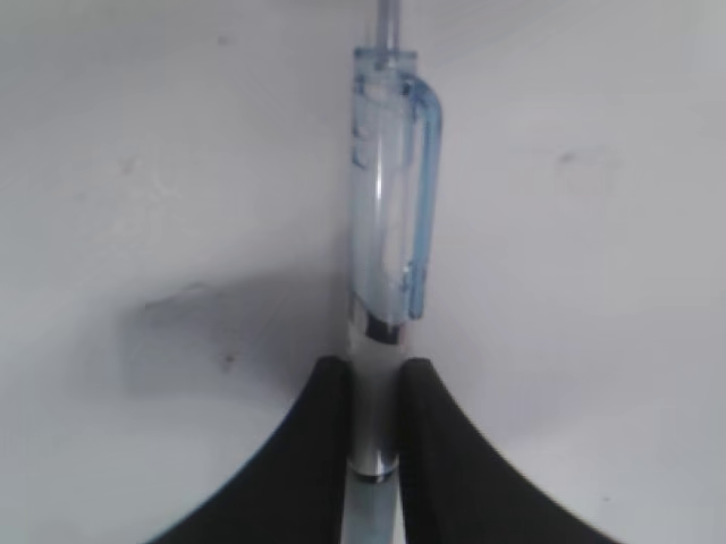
<question>Measure how far point (15, 325) and point (304, 292) are from each other. In inches, please.</question>
<answer>2.3 inches</answer>
<question>Give the 3D distance separating point (418, 129) and point (673, 193). In inches, please.</question>
<answer>2.1 inches</answer>
<question>Which one is more in the foreground, point (673, 193) or point (289, 439)?</question>
<answer>point (289, 439)</answer>
